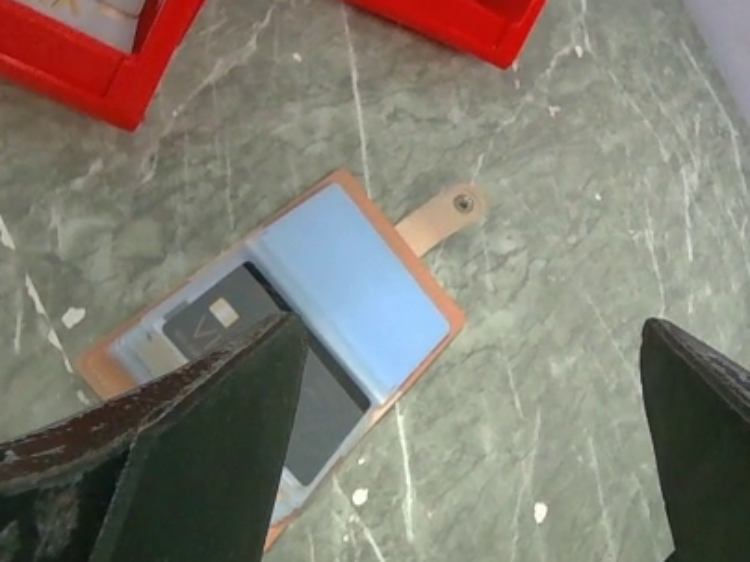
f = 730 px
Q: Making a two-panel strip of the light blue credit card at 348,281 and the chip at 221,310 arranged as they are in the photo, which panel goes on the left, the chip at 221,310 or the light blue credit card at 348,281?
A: the chip
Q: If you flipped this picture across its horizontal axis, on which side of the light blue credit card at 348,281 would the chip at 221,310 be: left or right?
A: left
